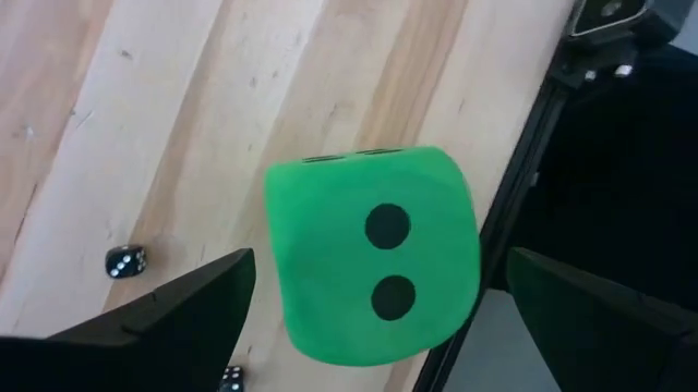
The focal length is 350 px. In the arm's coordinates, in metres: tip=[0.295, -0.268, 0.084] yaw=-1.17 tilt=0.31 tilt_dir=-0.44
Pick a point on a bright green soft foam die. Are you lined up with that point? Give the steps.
Bright green soft foam die: at (374, 228)
Going straight down, the gripper lands at: (370, 247)
Error right in the image ≈ 0.002 m
Error up in the image ≈ 0.007 m
Image right, in the arm's axes = (cos(yaw), sin(yaw)) = (cos(-1.17), sin(-1.17)) = (0.390, -0.921)
Image up, in the arm's axes = (-sin(yaw), cos(yaw)) = (0.921, 0.390)
Move = error right · image right + error up · image up = 0.002 · (0.390, -0.921) + 0.007 · (0.921, 0.390) = (0.007, 0.001) m
Goal = tip + move = (0.295, -0.268) + (0.007, 0.001) = (0.302, -0.267) m
Length of the move = √(0.007² + 0.001²) = 0.007 m
Lined up (within 0.02 m)? 0.007 < 0.02, so yes
